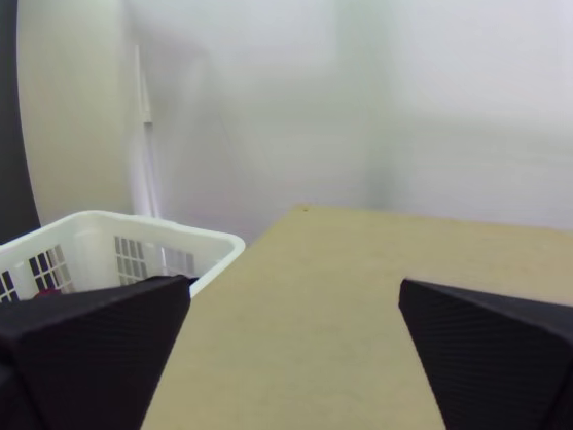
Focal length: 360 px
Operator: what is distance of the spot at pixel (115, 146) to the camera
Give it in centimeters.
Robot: 78.3
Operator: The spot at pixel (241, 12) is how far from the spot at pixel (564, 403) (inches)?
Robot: 27.2
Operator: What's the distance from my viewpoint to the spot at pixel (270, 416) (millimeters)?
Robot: 219
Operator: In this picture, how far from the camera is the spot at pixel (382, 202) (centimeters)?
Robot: 64.0
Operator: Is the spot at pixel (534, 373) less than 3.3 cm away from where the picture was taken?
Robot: No.
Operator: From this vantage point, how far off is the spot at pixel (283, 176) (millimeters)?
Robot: 682
